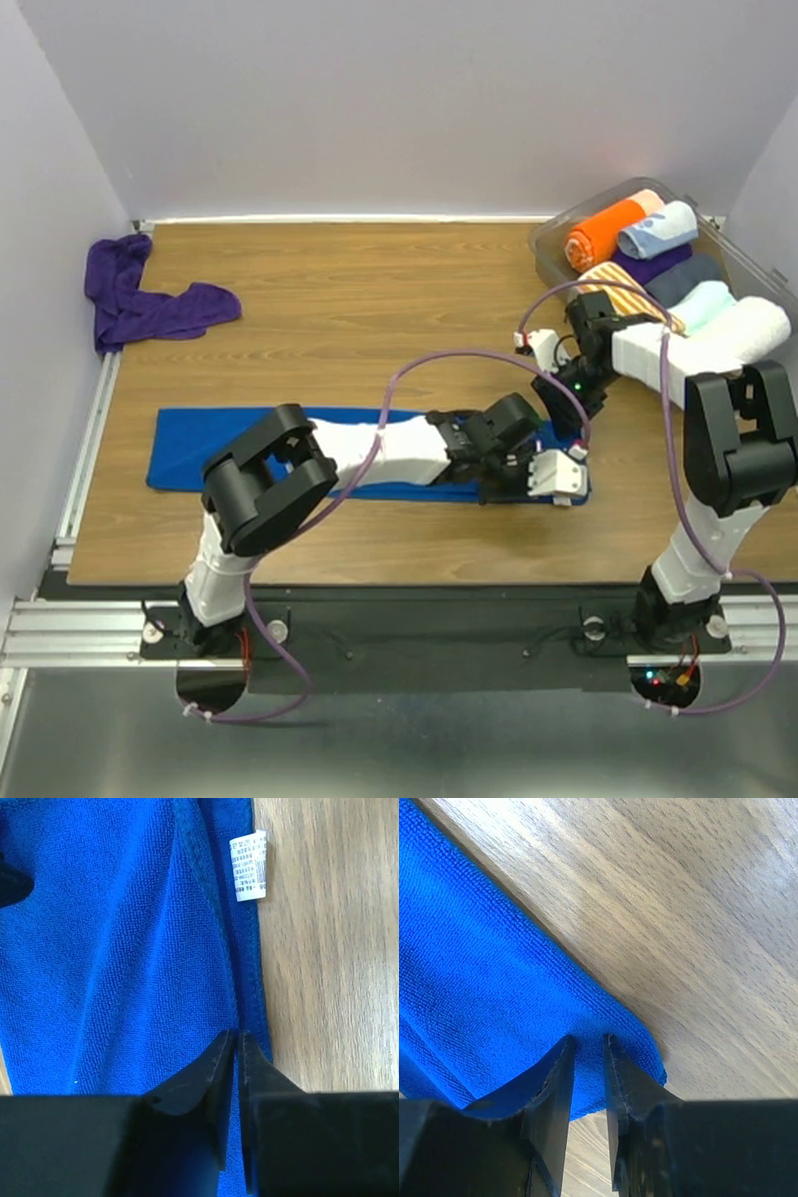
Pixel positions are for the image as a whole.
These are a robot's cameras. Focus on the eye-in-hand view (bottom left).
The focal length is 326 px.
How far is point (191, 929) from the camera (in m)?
0.145
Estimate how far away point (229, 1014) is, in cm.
15.3
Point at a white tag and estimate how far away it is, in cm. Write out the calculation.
Pixel: (249, 866)
Endpoints: (247, 835), (247, 900)
Apparent size = 900 - 835 = 65 px
Real size ≈ 2.6 cm
Distance from the camera = focal length * real size / apparent size = 326 * 2.6 / 65 = 13.0 cm
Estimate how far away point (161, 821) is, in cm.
13.7
